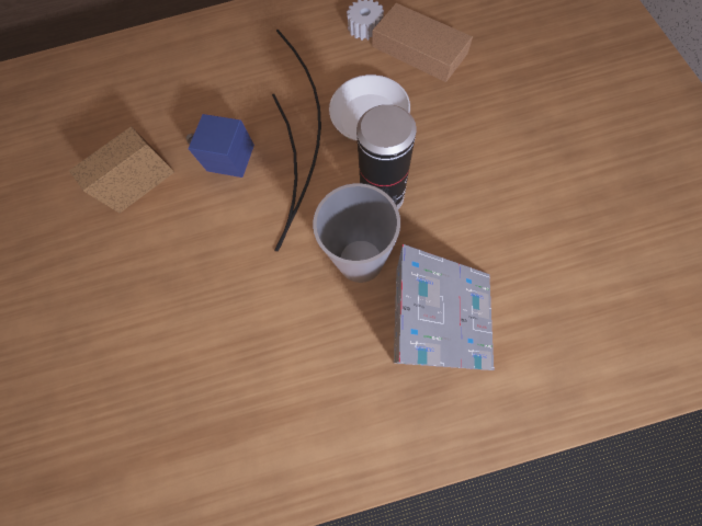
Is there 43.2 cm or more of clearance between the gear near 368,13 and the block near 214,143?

Nope.

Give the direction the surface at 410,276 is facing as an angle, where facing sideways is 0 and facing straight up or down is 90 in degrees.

51

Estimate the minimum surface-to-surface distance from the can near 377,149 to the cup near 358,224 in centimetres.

2.2

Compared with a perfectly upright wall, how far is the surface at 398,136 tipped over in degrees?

89

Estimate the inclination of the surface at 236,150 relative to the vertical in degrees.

1

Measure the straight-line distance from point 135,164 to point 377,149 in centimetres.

30.4

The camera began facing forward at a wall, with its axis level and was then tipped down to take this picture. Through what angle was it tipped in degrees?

73

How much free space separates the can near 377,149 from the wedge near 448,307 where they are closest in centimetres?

6.8

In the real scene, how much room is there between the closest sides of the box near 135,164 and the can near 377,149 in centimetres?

25.2

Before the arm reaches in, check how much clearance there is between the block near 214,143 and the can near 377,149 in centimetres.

15.8

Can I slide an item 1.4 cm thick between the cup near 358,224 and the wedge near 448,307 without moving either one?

Nope.

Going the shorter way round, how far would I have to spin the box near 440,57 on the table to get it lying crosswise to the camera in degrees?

35

